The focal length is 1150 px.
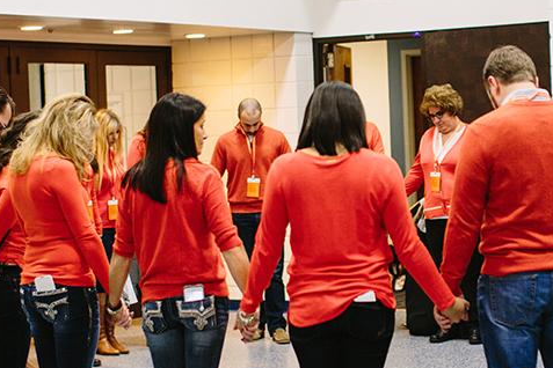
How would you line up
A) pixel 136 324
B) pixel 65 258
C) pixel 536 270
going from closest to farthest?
pixel 536 270, pixel 65 258, pixel 136 324

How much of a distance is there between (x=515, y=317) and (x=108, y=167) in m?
4.53

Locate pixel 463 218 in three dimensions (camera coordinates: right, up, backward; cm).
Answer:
(63, -12, -385)

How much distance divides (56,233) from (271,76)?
16.5 ft

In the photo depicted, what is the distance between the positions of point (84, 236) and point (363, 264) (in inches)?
45.2

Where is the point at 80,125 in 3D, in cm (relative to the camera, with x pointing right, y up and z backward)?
(-75, 23, -446)

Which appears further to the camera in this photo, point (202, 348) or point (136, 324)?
point (136, 324)

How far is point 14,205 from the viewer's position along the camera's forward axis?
4522 mm

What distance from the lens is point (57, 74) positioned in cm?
882

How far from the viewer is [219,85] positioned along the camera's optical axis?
945 cm

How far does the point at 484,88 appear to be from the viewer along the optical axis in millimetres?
8633

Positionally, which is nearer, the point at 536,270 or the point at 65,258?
the point at 536,270

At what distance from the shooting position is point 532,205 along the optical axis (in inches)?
148

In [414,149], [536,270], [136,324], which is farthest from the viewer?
[414,149]

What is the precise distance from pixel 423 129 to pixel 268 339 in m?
4.18

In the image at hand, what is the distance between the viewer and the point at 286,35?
919 centimetres

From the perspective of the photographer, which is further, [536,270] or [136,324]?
[136,324]

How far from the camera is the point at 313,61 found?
30.9 ft

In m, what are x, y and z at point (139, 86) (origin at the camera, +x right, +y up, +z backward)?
(-1.11, 0.80, -9.43)

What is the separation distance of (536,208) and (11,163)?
201cm

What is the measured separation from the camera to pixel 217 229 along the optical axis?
421cm

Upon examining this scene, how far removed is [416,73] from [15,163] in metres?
7.73

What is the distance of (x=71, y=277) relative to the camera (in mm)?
4412
